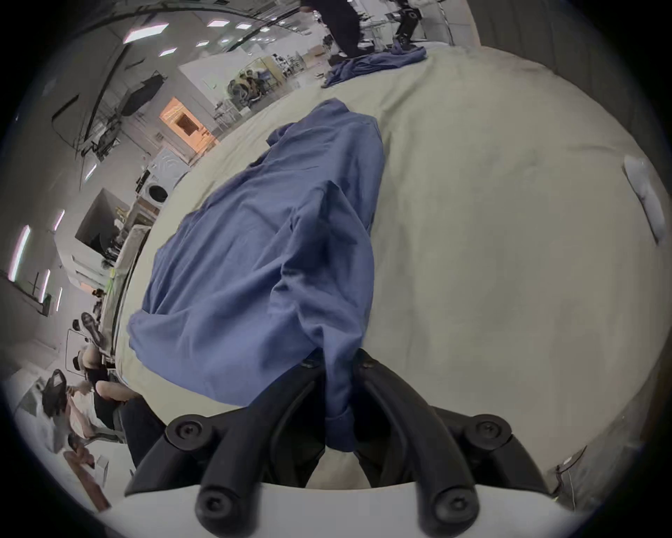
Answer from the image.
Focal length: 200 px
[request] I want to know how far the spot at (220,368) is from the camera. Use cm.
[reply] About 13 cm
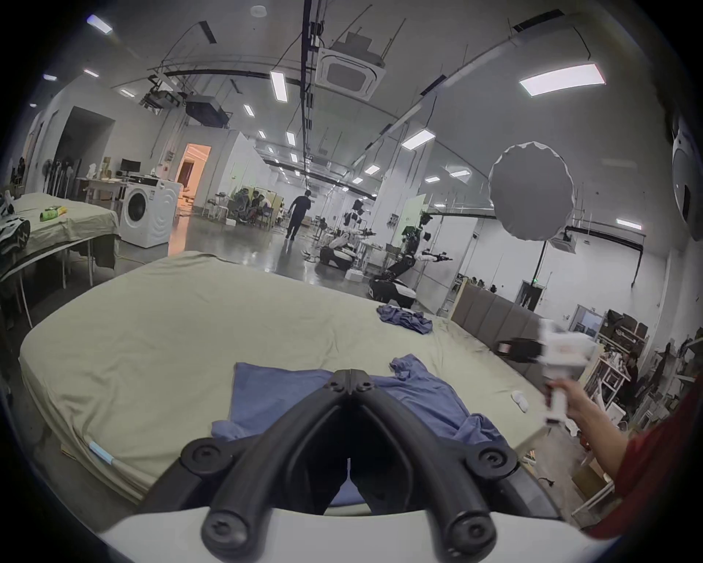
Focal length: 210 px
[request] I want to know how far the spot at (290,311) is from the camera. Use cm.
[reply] About 79 cm
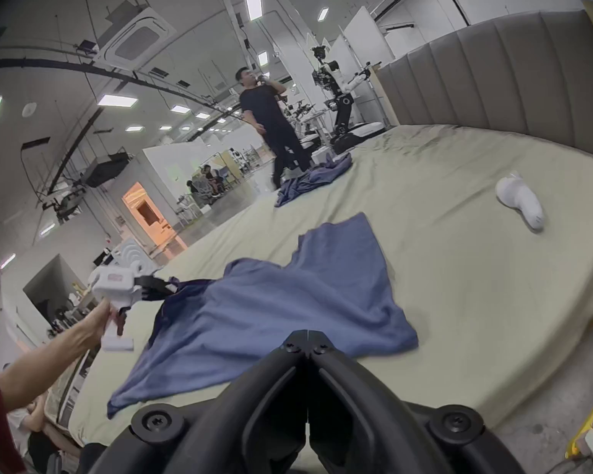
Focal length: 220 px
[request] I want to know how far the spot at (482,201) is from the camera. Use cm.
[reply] About 29 cm
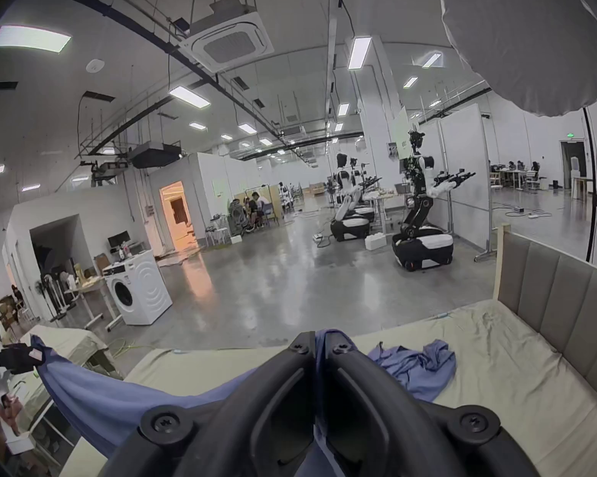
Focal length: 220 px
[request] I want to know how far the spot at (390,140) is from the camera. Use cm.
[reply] About 506 cm
